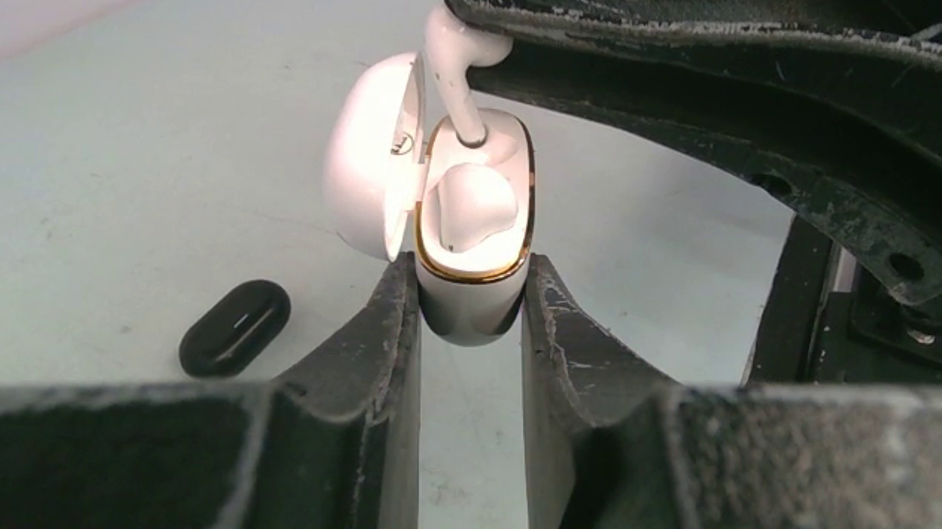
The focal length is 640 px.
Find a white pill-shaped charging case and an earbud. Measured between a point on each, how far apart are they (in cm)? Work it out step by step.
White pill-shaped charging case: pixel (458, 188), depth ≈ 11.7 cm
Earbud: pixel (458, 48), depth ≈ 13.0 cm
Difference across the image ≈ 2.8 cm
Depth difference = 13.0 − 11.7 = 1.3 cm
Straight-line distance = √(difference across the image² + depth difference²) = √(2.8² + 1.3²) = 3.1 cm
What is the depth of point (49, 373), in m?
0.351
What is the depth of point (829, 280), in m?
0.400
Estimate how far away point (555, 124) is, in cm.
52.1
